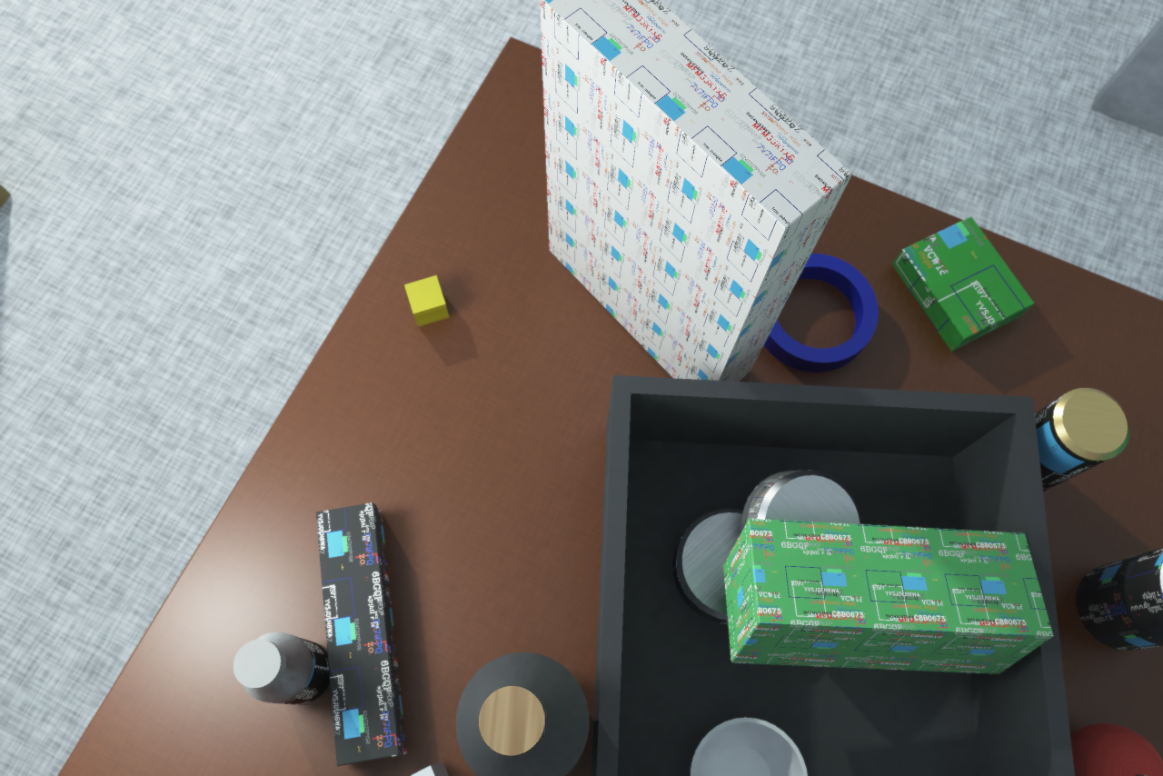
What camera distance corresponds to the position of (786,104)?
1.808 metres

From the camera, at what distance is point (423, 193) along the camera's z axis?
0.869m

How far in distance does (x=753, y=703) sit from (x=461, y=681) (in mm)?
222

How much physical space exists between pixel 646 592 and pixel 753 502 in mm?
117

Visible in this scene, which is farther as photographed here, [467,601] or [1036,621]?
[467,601]

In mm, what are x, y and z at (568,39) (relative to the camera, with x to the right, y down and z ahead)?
(-8, -204, 561)

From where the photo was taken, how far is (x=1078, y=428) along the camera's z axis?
662mm

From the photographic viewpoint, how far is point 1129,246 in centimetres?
171.8

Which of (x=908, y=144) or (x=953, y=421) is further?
(x=908, y=144)

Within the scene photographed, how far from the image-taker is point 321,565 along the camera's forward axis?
0.722 m

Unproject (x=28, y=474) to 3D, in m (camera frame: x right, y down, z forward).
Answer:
(-0.896, 0.141, 1.551)

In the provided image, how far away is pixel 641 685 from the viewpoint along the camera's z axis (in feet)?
2.385

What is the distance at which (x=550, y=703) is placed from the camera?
19.87 inches

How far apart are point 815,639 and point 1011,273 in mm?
400

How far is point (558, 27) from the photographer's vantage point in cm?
56.1

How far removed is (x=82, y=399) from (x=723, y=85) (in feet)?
4.623

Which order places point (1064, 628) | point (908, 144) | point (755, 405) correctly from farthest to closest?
point (908, 144)
point (1064, 628)
point (755, 405)

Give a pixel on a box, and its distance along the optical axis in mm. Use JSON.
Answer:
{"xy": [360, 635], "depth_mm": 705}
